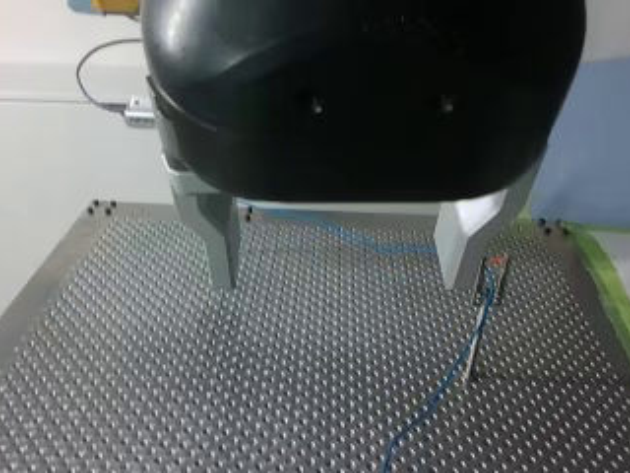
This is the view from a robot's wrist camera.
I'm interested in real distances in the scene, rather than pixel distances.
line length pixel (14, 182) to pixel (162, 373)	43 inches.
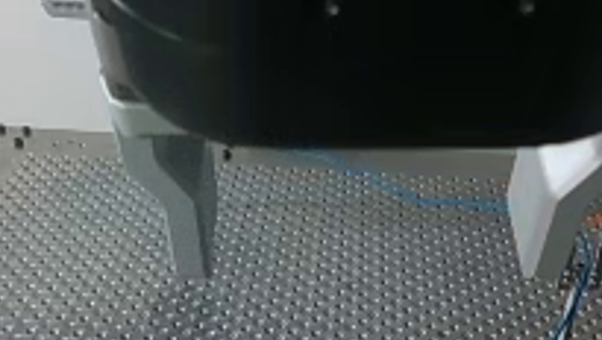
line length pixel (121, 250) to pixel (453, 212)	13 inches.
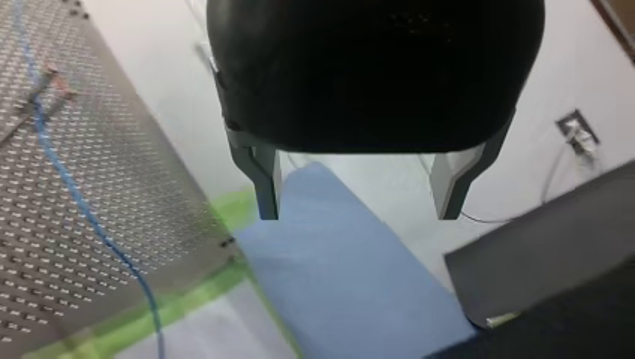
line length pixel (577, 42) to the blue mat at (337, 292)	37 inches.
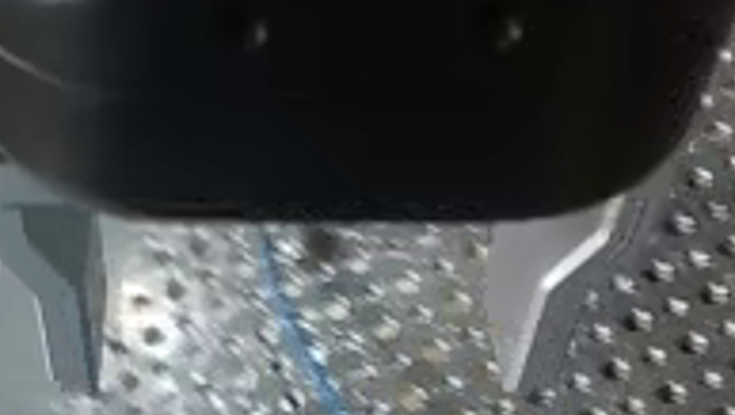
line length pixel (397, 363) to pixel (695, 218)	5 inches.
